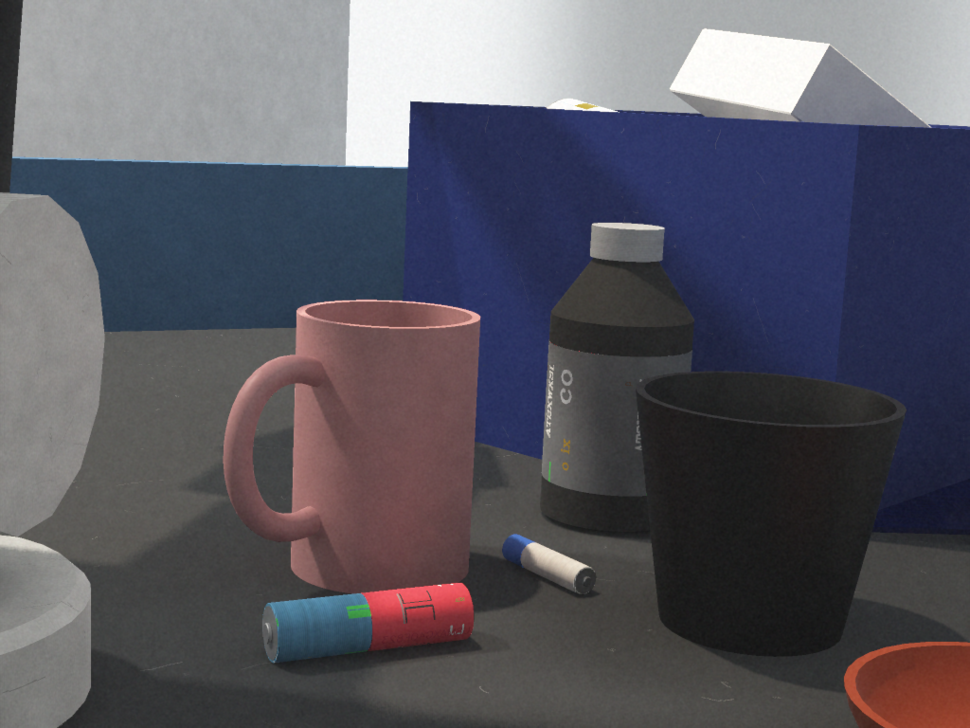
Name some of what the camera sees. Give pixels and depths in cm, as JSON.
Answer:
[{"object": "cup", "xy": [762, 503], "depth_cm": 45.2}, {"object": "battery", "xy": [549, 564], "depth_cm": 52.8}]

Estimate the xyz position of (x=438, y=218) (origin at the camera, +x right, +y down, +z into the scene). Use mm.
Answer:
(-24, -75, 746)

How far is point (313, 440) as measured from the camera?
0.51m

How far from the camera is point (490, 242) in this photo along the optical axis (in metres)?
0.72

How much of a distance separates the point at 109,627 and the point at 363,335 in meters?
0.13

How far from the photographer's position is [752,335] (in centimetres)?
62.1

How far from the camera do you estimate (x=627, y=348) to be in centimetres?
57.6

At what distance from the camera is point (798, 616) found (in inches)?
18.33

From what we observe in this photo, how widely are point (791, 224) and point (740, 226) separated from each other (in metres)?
0.03

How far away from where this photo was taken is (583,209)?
678mm

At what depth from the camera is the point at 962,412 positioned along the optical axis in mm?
688

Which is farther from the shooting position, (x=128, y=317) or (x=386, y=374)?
(x=128, y=317)

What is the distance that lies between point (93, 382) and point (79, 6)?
13.581 ft

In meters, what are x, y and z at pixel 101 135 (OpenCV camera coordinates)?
(-1.173, -0.700, 4.428)

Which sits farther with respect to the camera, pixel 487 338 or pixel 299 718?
pixel 487 338

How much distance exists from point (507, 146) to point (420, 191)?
66 mm

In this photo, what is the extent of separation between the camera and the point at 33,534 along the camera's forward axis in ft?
1.83

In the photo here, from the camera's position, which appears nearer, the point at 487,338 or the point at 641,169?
the point at 641,169
